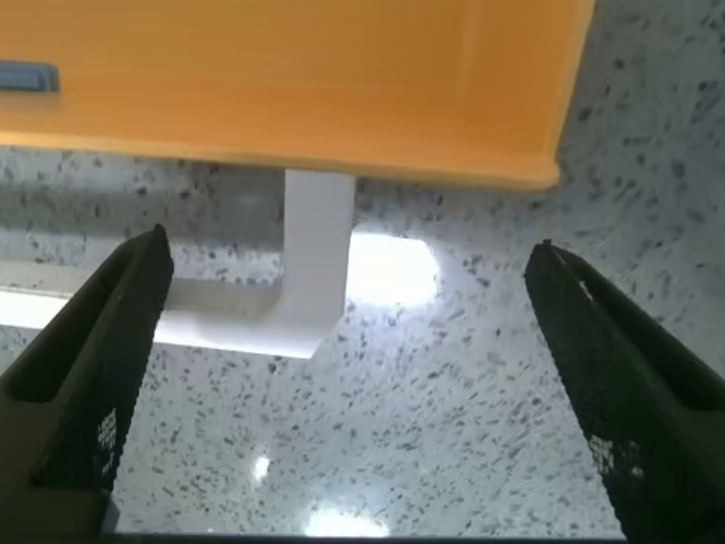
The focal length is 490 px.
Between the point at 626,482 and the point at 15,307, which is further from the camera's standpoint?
the point at 15,307

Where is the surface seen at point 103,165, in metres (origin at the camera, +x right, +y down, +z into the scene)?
(-0.077, -0.032, 0.138)

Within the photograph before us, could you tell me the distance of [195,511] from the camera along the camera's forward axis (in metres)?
0.21

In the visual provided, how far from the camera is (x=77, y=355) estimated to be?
0.248 feet

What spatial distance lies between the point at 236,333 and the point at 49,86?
77mm

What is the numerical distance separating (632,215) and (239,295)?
0.365 ft

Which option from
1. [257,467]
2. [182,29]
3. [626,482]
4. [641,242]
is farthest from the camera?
[257,467]

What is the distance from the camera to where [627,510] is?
87mm

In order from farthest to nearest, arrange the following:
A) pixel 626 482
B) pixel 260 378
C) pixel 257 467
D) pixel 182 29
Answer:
1. pixel 257 467
2. pixel 260 378
3. pixel 182 29
4. pixel 626 482

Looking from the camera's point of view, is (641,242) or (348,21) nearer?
(348,21)

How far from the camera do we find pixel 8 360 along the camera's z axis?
172mm

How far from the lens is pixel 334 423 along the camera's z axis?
181mm

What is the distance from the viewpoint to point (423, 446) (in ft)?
0.60

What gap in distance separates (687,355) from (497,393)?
9.0cm

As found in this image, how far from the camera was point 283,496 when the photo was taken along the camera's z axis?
0.653ft

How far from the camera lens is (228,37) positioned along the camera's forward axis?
118 millimetres

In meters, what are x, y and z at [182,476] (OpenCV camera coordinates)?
(-0.075, 0.086, 0.196)

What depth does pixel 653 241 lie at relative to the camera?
146mm

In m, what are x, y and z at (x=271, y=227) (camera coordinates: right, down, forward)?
(-0.028, -0.013, 0.145)

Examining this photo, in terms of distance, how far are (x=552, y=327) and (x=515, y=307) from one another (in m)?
0.04

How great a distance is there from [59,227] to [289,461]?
0.12 m

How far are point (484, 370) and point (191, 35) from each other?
133 millimetres
